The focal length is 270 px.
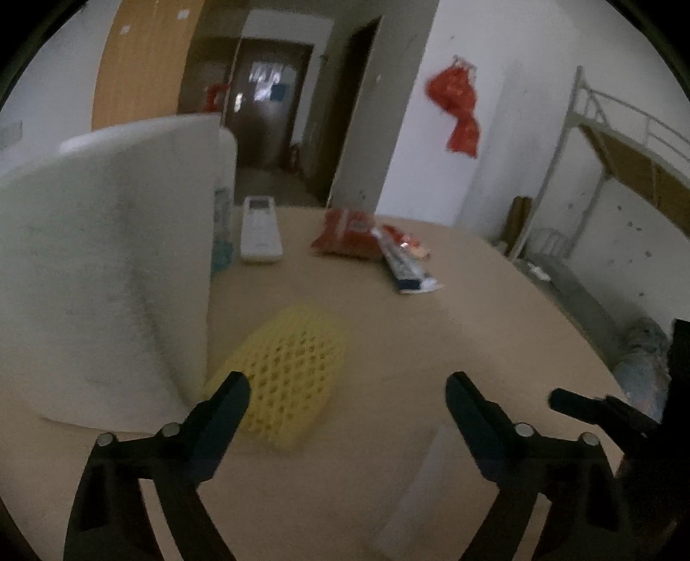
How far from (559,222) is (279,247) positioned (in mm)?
2206

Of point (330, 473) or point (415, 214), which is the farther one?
point (415, 214)

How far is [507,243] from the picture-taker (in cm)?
212.6

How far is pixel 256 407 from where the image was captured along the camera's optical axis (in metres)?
0.143

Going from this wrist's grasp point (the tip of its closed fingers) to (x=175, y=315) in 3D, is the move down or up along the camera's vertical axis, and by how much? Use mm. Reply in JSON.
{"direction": "up", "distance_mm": 28}

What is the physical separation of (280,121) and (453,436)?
13.217ft

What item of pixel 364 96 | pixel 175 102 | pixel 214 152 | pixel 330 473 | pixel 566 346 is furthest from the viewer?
pixel 364 96

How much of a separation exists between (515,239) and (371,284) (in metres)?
2.372

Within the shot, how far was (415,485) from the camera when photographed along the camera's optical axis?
0.138m

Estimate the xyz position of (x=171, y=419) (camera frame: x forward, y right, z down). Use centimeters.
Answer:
(10.8, -9.3, 6.3)

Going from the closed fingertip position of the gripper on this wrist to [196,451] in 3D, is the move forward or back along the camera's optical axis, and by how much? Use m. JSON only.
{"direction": "back", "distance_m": 0.072}

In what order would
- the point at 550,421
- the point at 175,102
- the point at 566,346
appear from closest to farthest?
the point at 550,421, the point at 566,346, the point at 175,102

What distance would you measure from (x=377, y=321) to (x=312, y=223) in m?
0.213

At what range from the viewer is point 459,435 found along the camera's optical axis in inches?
6.82

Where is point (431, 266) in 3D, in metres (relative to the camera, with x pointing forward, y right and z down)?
(0.382, 0.127, -0.051)

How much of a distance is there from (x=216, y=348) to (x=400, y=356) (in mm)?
155

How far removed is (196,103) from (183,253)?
199.0cm

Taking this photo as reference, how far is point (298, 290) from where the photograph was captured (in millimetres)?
265

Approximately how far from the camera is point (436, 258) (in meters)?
0.408

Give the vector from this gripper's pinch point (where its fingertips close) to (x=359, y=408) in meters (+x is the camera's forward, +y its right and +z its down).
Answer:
(0.048, 0.009, 0.042)

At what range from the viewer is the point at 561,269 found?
1369 millimetres

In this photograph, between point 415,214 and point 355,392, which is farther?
point 415,214

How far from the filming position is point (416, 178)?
5.103 ft

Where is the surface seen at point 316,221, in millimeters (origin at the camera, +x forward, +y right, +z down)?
(405, -47, -124)

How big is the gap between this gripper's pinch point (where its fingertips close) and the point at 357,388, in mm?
69

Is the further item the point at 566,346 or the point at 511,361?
the point at 566,346

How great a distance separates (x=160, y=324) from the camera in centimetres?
8.1
